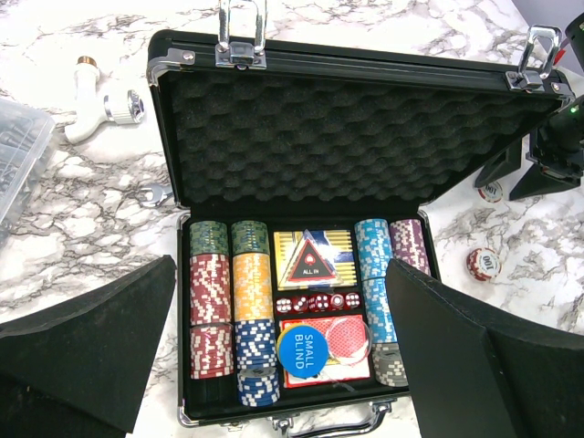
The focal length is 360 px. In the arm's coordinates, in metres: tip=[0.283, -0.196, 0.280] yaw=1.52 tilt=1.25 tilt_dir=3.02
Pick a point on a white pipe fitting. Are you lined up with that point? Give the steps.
White pipe fitting: at (88, 113)
Spot straight below the gripper: (237, 321)
Offset right in the picture ≈ -0.181 m
Offset up in the picture ≈ 0.228 m
Picture right, in the arm's axes = (cos(yaw), sin(yaw)) = (cos(1.52), sin(1.52)) = (0.051, 0.999)
Picture up, in the arm's axes = (-sin(yaw), cos(yaw)) = (-0.999, 0.051)
Move = offset right × picture right + offset up × picture up = -0.181 × (0.051, 0.999) + 0.228 × (-0.999, 0.051) = (-0.237, -0.169) m
Goal = tip + move = (0.283, -0.196) + (-0.237, -0.169) = (0.046, -0.365) m
Length of the move = √((-0.237)² + (-0.169)²) = 0.291 m
Lined up (within 0.02 m)? 0.291 ≥ 0.02, so no
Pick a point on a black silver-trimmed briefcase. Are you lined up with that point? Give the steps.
Black silver-trimmed briefcase: at (347, 137)
Spot straight below the gripper: (237, 321)
Offset right in the picture ≈ 0.073 m
Offset up in the picture ≈ 0.138 m
Picture right, in the arm's axes = (cos(yaw), sin(yaw)) = (cos(1.52), sin(1.52)) = (0.051, 0.999)
Picture up, in the arm's axes = (-sin(yaw), cos(yaw)) = (-0.999, 0.051)
Move = offset right × picture right + offset up × picture up = 0.073 × (0.051, 0.999) + 0.138 × (-0.999, 0.051) = (-0.134, 0.080) m
Goal = tip + move = (0.283, -0.196) + (-0.134, 0.080) = (0.149, -0.116) m
Length of the move = √((-0.134)² + 0.080²) = 0.156 m
Lined up (within 0.02 m)? 0.156 ≥ 0.02, so no
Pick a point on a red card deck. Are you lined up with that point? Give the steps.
Red card deck: at (351, 340)
Spot straight below the gripper: (237, 321)
Offset right in the picture ≈ 0.123 m
Offset up in the picture ≈ -0.016 m
Picture right, in the arm's axes = (cos(yaw), sin(yaw)) = (cos(1.52), sin(1.52)) = (0.051, 0.999)
Picture up, in the arm's axes = (-sin(yaw), cos(yaw)) = (-0.999, 0.051)
Move = offset right × picture right + offset up × picture up = 0.123 × (0.051, 0.999) + (-0.016) × (-0.999, 0.051) = (0.022, 0.122) m
Goal = tip + move = (0.283, -0.196) + (0.022, 0.122) = (0.305, -0.074) m
Length of the move = √(0.022² + 0.122²) = 0.124 m
Lined up (within 0.02 m)? 0.124 ≥ 0.02, so no
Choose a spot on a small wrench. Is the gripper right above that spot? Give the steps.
Small wrench: at (157, 193)
Spot straight below the gripper: (237, 321)
Offset right in the picture ≈ -0.098 m
Offset up in the picture ≈ 0.145 m
Picture right, in the arm's axes = (cos(yaw), sin(yaw)) = (cos(1.52), sin(1.52)) = (0.051, 0.999)
Picture up, in the arm's axes = (-sin(yaw), cos(yaw)) = (-0.999, 0.051)
Move = offset right × picture right + offset up × picture up = -0.098 × (0.051, 0.999) + 0.145 × (-0.999, 0.051) = (-0.150, -0.091) m
Goal = tip + move = (0.283, -0.196) + (-0.150, -0.091) = (0.133, -0.287) m
Length of the move = √((-0.150)² + (-0.091)²) = 0.175 m
Lined up (within 0.02 m)? 0.175 ≥ 0.02, so no
